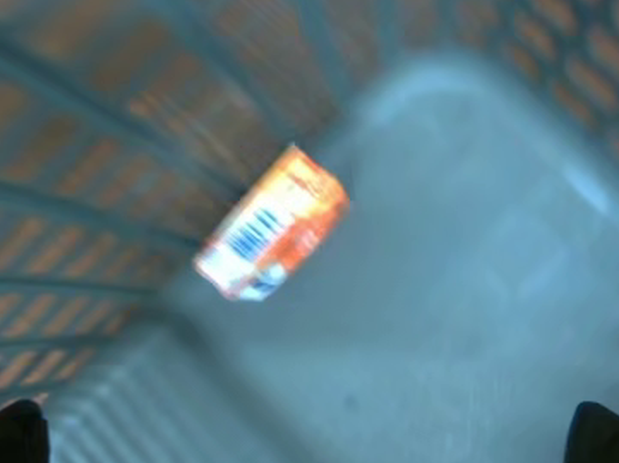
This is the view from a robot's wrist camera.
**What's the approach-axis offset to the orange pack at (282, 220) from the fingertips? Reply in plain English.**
The forward offset of the orange pack at (282, 220) from the gripper's fingertips along the tool axis is 164 mm.

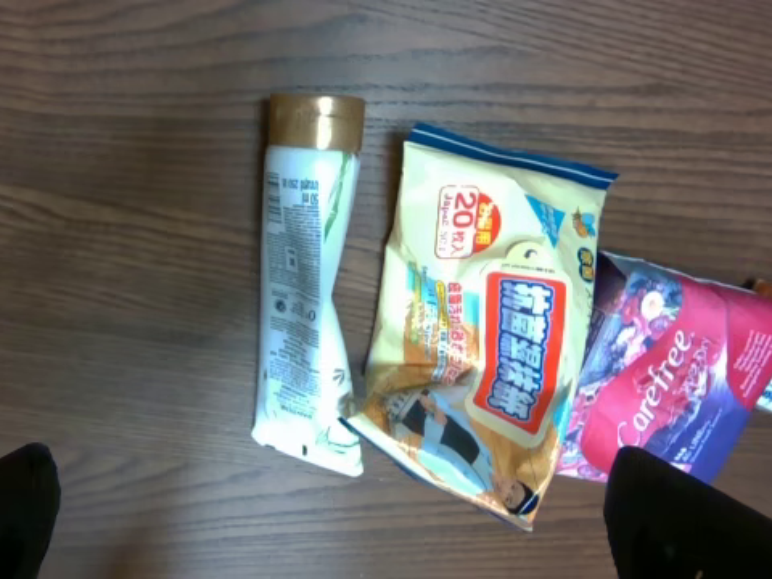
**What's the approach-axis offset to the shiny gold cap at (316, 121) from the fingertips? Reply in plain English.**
The forward offset of the shiny gold cap at (316, 121) from the gripper's fingertips along the tool axis is 184 mm.

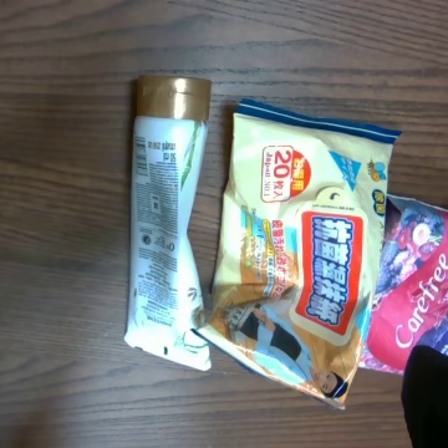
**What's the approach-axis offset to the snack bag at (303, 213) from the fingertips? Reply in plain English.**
The forward offset of the snack bag at (303, 213) from the gripper's fingertips along the tool axis is 186 mm.

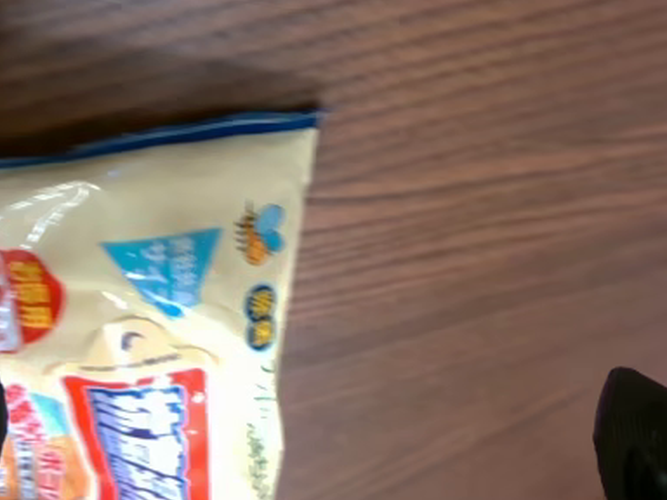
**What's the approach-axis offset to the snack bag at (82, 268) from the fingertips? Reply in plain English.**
The forward offset of the snack bag at (82, 268) from the gripper's fingertips along the tool axis is 51 mm.

